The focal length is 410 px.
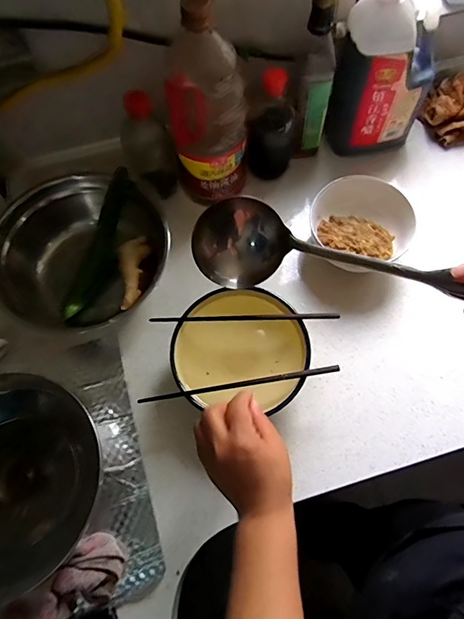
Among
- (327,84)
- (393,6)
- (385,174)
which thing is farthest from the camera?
(385,174)

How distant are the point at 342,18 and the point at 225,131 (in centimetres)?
26.8

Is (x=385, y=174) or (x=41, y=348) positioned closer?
(x=41, y=348)

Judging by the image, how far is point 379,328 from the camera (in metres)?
0.621

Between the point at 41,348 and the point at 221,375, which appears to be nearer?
the point at 221,375

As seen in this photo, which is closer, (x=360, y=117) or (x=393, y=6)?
(x=393, y=6)

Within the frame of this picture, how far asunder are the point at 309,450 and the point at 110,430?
274mm

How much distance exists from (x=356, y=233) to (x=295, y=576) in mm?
462

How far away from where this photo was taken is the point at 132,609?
49.0cm

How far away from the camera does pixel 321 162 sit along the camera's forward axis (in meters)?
0.744

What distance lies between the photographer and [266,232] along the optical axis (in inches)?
16.24

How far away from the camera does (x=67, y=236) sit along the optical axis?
0.627 m

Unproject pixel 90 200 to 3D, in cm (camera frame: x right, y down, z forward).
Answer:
(-20.8, -16.0, 60.6)

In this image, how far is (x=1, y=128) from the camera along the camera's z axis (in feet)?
2.000

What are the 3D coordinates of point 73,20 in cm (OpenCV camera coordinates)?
(-19.4, -35.3, 50.4)

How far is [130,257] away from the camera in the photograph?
633mm

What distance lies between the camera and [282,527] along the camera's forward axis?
371 mm

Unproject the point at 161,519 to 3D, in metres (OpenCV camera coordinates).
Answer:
(-0.090, 0.266, 0.523)

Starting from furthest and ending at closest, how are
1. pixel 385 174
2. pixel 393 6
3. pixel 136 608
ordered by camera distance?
pixel 385 174, pixel 393 6, pixel 136 608

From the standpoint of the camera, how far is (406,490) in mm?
1375

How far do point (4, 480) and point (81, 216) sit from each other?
376mm

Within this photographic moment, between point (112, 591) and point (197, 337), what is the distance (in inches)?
12.70

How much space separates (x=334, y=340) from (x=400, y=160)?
1.274ft
